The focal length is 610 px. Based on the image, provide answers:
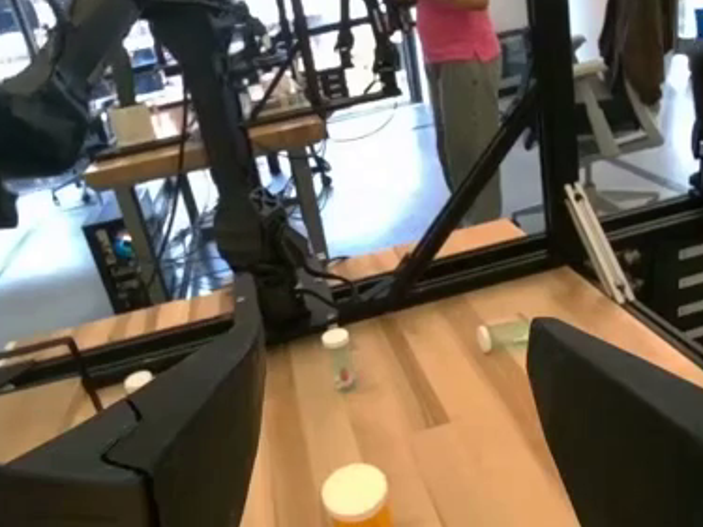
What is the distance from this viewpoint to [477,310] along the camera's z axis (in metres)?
0.722

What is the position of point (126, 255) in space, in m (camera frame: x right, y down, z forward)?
(-0.936, -0.032, 2.503)

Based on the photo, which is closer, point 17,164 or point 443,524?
point 17,164

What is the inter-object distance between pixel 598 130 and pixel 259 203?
6.450 ft

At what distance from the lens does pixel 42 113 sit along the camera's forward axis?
0.402m

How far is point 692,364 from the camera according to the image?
56.8 cm

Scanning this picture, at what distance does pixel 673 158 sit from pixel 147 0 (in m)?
3.168

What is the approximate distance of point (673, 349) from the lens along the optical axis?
1.944 feet

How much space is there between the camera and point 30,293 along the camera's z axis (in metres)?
3.029

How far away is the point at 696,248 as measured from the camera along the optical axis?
2.606 feet

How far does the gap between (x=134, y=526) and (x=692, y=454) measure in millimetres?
57

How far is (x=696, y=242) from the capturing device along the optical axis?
79.2 centimetres

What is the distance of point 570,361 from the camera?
0.090 m

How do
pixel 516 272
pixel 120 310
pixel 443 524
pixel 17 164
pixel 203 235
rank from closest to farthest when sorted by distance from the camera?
pixel 17 164 < pixel 443 524 < pixel 516 272 < pixel 120 310 < pixel 203 235

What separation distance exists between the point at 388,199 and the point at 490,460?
2.832m

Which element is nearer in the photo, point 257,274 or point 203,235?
point 257,274

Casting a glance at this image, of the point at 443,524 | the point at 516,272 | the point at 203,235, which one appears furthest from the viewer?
the point at 203,235

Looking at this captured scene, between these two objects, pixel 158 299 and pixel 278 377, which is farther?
pixel 158 299

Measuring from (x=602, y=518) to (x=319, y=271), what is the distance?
64.9cm

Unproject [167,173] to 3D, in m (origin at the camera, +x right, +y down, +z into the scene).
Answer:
(-0.576, -0.283, 1.881)

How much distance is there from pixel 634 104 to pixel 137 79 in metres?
1.864

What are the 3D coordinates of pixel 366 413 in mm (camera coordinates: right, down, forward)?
(14, 144, 590)

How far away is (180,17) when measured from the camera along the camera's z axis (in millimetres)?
575
